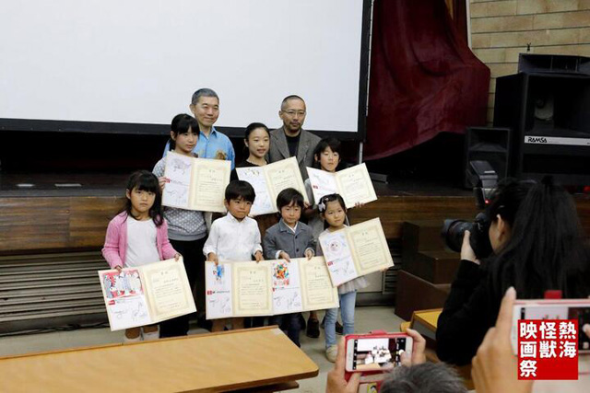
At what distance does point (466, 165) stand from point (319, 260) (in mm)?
1910

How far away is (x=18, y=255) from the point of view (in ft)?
9.39

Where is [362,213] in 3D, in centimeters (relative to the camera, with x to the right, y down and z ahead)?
(43, 11, 341)

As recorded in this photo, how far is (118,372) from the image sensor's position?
157 cm

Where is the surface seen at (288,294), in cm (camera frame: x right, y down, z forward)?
(-3, 46, 255)

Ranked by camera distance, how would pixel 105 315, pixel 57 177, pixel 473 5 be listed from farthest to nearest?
pixel 473 5, pixel 57 177, pixel 105 315

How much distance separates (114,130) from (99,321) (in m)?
1.35

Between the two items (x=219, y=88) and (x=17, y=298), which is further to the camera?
(x=219, y=88)

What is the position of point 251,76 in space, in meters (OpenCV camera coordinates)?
(-0.33, -0.90, 4.09)

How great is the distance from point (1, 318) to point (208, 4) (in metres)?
2.48

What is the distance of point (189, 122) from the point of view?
2.58 metres

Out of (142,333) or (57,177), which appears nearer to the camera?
(142,333)

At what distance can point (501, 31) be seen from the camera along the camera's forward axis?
16.2ft

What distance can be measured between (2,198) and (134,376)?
5.25ft

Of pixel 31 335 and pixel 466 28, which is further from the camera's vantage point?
pixel 466 28

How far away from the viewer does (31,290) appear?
295 centimetres

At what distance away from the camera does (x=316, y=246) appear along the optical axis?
2863mm

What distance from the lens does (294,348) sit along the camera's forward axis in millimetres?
1783

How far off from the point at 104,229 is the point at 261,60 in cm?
188

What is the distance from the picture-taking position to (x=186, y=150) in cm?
264

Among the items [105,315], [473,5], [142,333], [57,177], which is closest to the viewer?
[142,333]

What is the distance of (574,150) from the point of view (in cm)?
411

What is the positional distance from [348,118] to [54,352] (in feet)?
10.3
